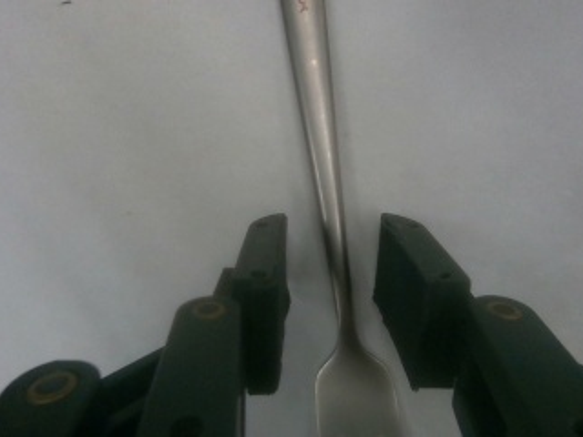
> I'd like to know the distance between the spot at pixel [534, 71] and the spot at pixel [88, 31]. (in inches)
That's roughly 5.1 in.
> Would the spot at pixel [88, 31] be more than 2 in from the camera in this shot?
Yep
> Estimate the distance between the camera and the spot at pixel [2, 408]. (in inches)
It's roughly 2.0 in from the lens.
> Would you say the spot at pixel [490, 51] sits under 9 in away from the camera?
Yep
> Depth estimate for the spot at pixel [175, 237], please. (in inches)
It's about 4.7 in away.
> Any idea how far the spot at pixel [2, 408] is from the spot at pixel [175, 237], in inches?
roughly 2.8 in
> Figure out whether the spot at pixel [534, 71] or the spot at pixel [35, 355] is nearer the camera.
Looks like the spot at pixel [534, 71].
> What distance separates the spot at pixel [509, 334] from the camera, in inches?
It's roughly 2.4 in from the lens.
